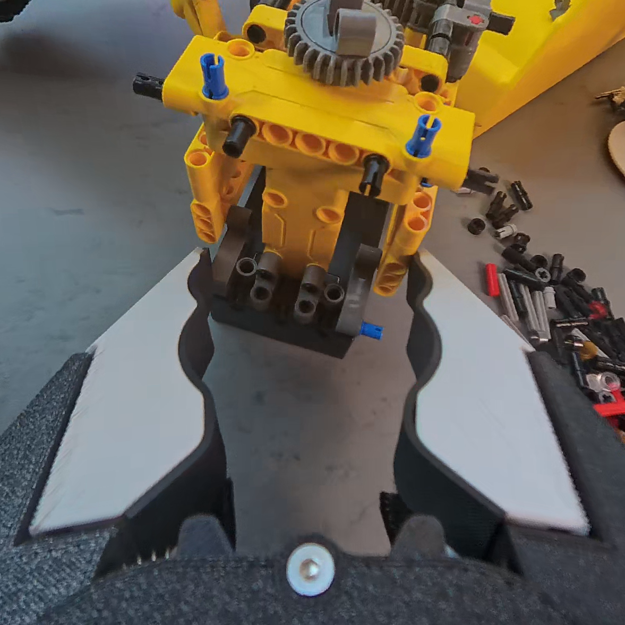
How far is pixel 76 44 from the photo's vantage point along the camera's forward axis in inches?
8.81

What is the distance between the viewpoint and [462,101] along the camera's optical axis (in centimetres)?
20.1

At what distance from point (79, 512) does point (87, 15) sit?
0.28 m

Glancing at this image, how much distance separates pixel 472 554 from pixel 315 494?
0.10 m

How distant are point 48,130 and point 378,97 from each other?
7.00 inches

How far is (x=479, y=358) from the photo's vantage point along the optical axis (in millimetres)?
89

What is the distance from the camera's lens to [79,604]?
0.165 ft

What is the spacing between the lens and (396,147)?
9.5 centimetres

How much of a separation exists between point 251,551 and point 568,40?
0.25 metres

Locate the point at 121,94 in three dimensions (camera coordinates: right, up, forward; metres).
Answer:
(-0.098, 0.112, 0.215)

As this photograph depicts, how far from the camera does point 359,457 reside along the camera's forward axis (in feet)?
0.54

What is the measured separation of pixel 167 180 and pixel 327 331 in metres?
0.11

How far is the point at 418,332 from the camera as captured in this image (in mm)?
106

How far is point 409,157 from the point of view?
0.09 metres

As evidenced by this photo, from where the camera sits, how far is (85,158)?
0.649ft

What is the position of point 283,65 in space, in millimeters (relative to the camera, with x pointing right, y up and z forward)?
(-7, 60, 101)

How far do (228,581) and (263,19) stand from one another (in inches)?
4.72

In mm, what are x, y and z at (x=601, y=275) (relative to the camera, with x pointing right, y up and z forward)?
(143, 18, 210)
